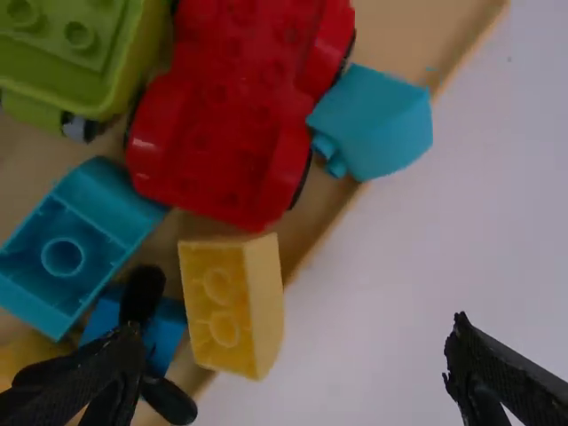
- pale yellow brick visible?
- yes
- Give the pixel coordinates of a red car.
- (235, 116)
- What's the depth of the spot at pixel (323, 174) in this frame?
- 14.9 centimeters
